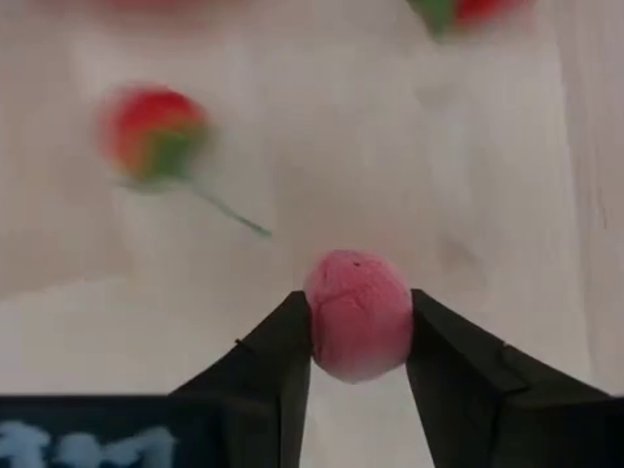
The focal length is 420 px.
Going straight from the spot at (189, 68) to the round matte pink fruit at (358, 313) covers 0.086 meters.
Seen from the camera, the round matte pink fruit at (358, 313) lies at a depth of 0.091 meters.
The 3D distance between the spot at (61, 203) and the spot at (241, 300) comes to 0.060 meters.
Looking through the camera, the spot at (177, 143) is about 0.112 meters away.
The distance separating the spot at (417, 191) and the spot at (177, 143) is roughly 0.073 meters.
